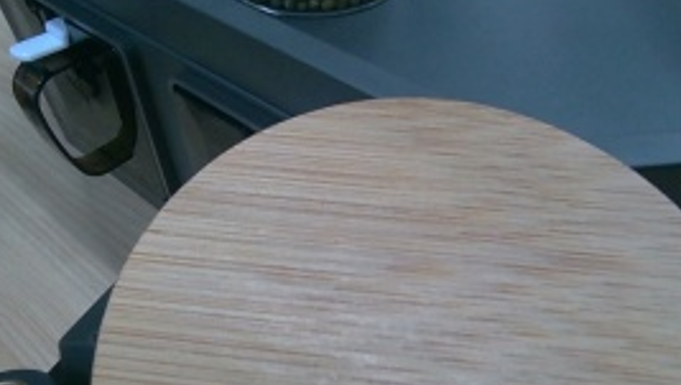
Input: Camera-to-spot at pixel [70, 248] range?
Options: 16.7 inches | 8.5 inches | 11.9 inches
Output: 11.9 inches
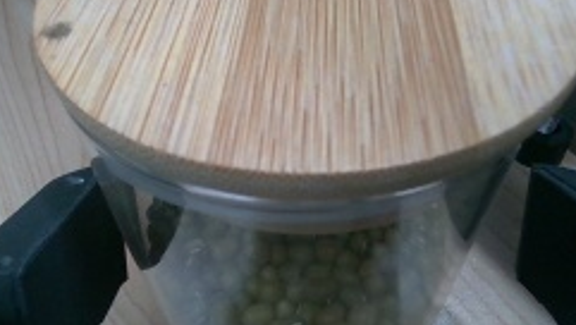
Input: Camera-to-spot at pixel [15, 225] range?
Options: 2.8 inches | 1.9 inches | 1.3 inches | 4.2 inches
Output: 2.8 inches
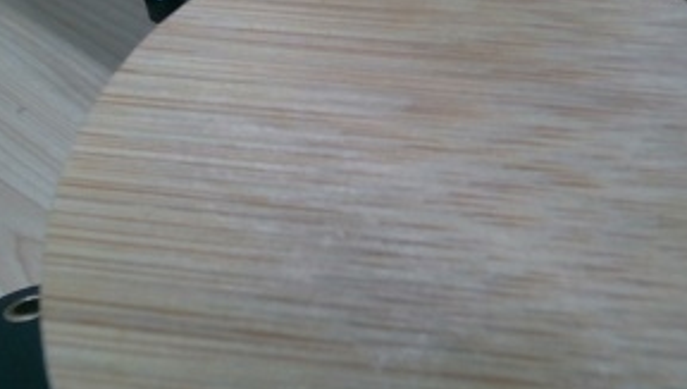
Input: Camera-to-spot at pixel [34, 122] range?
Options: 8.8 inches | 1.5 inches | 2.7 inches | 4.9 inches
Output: 8.8 inches
